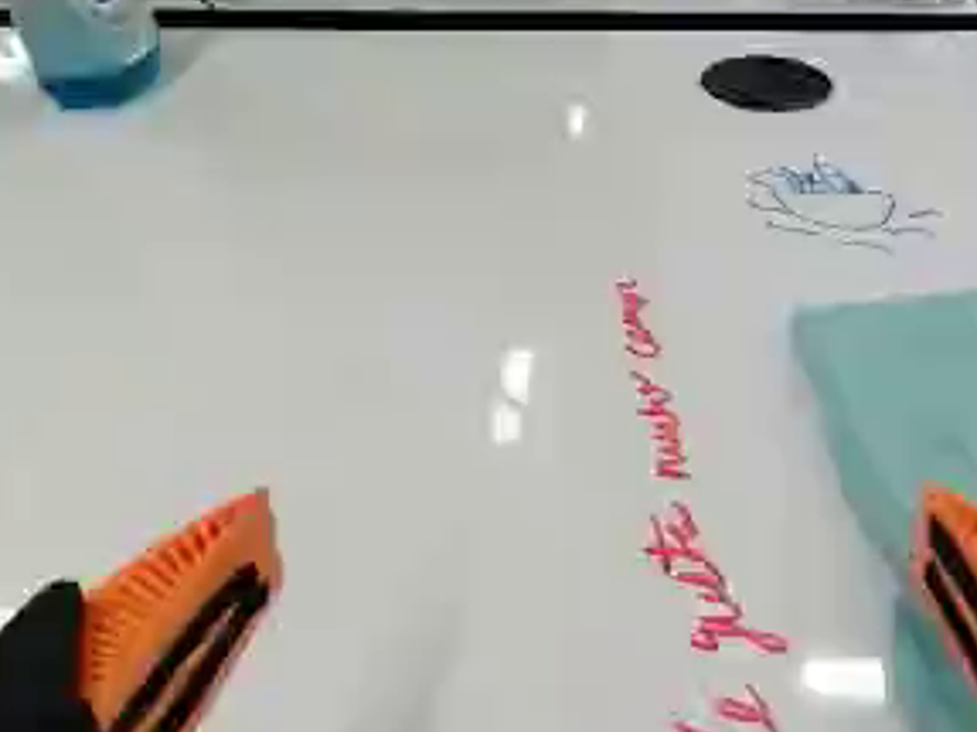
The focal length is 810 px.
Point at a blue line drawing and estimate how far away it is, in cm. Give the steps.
Position in the image: (815, 199)
Edges: (752, 184), (928, 221)
Apparent size = sqrt((928 - 752)**2 + (221 - 184)**2) = 180 px
Real size ~ 9.6 cm
Depth = focal length * real size / apparent size = 810 * 9.6 / 180 = 43.2 cm
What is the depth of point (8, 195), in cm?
43.6
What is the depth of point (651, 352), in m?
0.354
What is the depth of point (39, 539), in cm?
27.2
